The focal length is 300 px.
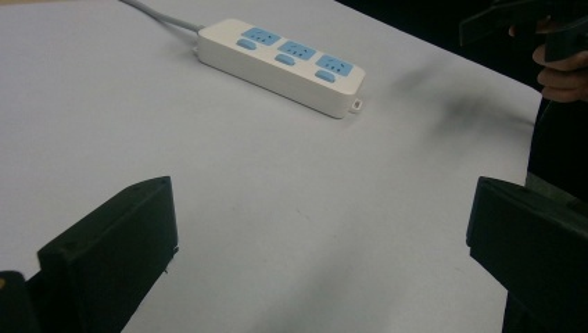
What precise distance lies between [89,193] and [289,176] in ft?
0.416

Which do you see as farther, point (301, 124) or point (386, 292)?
point (301, 124)

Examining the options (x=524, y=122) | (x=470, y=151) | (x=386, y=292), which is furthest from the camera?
(x=524, y=122)

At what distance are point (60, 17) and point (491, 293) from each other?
1.496ft

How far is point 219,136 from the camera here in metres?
0.237

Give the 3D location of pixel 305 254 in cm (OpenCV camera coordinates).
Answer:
(0.7, 5.3, 18.1)

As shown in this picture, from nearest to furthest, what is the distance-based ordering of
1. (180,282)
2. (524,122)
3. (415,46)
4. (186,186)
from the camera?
(180,282), (186,186), (524,122), (415,46)

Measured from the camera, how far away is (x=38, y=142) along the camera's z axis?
0.642 ft

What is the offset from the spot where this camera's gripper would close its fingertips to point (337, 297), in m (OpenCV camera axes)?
(0.015, 0.065, 0.053)

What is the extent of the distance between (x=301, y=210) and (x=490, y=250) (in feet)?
0.438

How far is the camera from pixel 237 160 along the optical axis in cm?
22.4

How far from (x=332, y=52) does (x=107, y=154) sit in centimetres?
30.4

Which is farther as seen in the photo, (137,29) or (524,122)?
(524,122)

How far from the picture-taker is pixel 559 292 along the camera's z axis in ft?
0.204

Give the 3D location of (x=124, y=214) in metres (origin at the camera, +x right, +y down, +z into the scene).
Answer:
(-0.038, 0.011, 0.066)

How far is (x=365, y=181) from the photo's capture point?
238 millimetres

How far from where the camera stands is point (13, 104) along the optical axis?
0.702 feet

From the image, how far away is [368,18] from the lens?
0.542 meters

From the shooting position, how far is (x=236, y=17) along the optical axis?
416mm

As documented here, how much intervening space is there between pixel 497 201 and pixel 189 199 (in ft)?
0.541

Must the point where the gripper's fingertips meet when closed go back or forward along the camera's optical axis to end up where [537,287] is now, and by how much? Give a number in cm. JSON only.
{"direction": "back", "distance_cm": 4.7}

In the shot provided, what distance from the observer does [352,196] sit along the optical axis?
0.224 m

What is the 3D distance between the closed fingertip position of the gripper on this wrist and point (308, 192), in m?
0.104

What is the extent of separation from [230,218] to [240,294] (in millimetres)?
48

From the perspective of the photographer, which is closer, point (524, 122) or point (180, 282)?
point (180, 282)

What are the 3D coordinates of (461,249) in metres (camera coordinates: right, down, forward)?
(0.117, 0.058, 0.210)

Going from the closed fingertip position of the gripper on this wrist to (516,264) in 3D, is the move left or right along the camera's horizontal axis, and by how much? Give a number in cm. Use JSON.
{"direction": "right", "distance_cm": 4.4}
